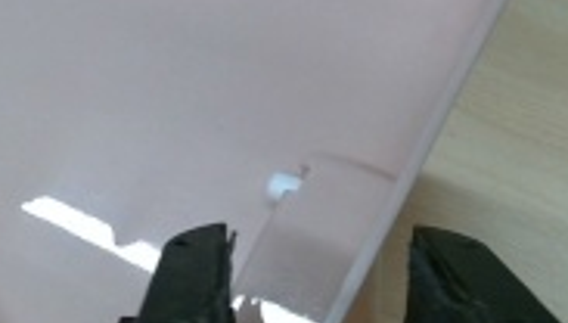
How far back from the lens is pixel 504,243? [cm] 21.0 centimetres.
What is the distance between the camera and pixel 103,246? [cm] 13.6 centimetres.
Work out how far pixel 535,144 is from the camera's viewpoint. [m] 0.221 metres.
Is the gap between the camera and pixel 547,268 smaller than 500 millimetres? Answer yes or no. Yes.
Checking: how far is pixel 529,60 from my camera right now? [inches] 9.2 inches.
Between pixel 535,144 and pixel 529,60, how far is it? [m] 0.031 metres.
